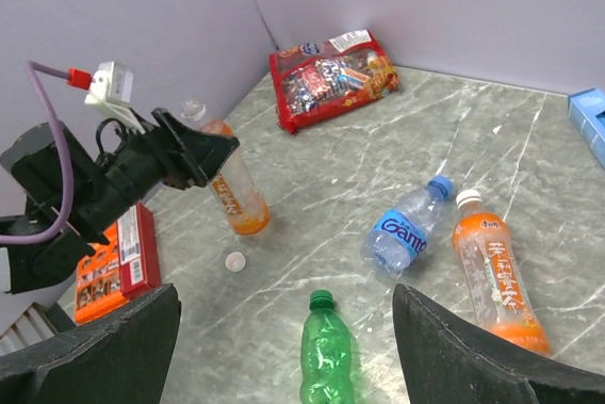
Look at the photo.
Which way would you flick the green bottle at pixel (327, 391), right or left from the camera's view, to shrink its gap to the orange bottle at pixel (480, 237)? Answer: right
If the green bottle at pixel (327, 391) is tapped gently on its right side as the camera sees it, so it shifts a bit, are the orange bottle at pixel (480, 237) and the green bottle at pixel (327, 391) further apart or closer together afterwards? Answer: further apart
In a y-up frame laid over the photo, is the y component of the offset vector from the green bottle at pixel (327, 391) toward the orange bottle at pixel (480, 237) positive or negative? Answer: positive
